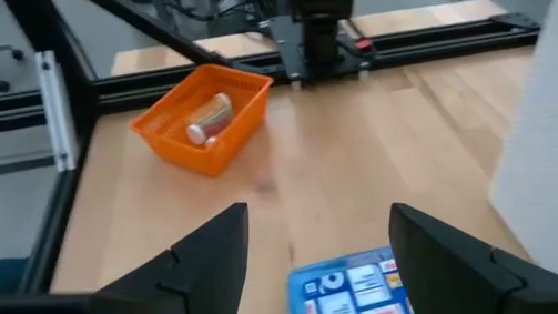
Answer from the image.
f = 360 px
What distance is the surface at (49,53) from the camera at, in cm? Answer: 46.3 cm.
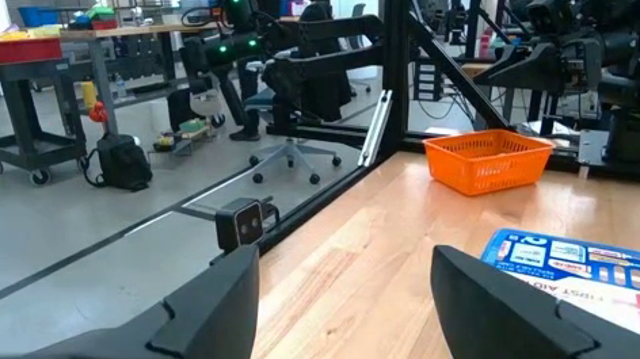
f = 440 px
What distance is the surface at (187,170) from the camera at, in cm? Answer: 320.9 cm.
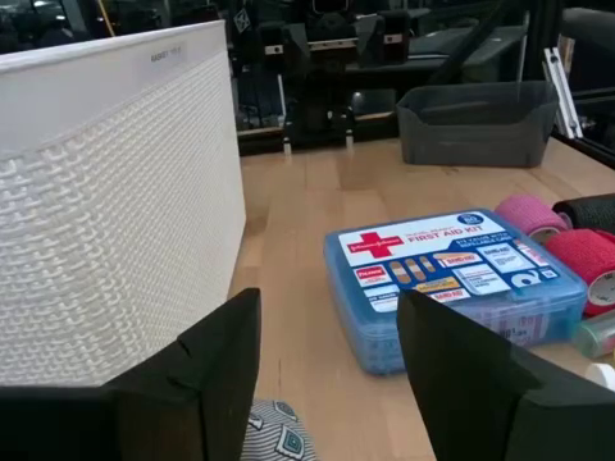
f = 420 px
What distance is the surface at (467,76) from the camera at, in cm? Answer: 82.1 cm.
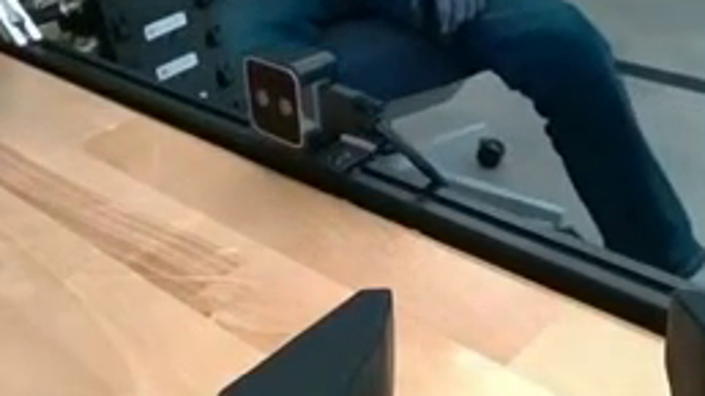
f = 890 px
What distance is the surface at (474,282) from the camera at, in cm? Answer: 39.2 cm.
